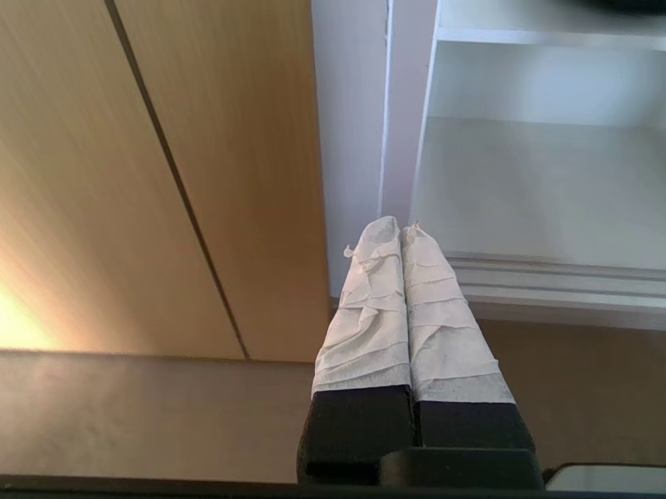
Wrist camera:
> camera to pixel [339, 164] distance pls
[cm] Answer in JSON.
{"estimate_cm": 63.2}
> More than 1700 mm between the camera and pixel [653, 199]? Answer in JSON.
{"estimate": false}
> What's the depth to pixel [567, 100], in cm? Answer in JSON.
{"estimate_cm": 116.5}
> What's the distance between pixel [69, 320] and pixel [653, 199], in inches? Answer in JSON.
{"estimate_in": 48.8}
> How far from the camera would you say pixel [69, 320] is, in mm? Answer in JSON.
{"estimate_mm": 783}
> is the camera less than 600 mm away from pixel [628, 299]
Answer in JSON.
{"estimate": false}
